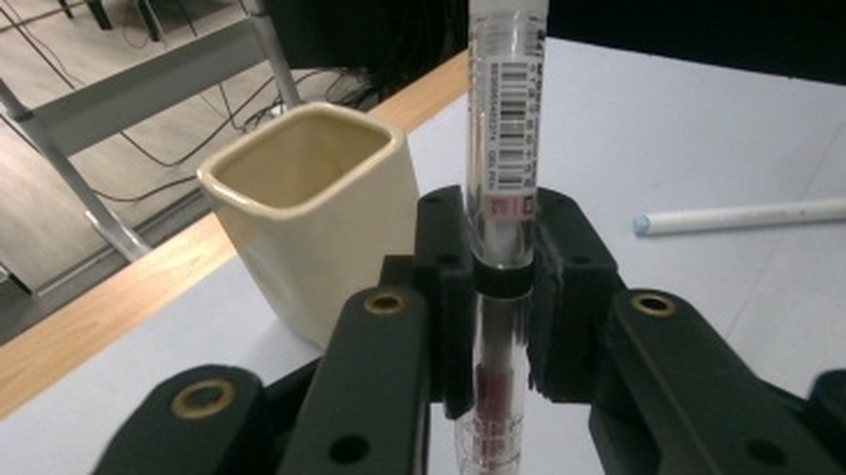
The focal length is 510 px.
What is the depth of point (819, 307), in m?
0.27
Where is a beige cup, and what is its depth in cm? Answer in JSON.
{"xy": [288, 218], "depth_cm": 20.2}
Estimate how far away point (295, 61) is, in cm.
198.3
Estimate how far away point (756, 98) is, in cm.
41.9
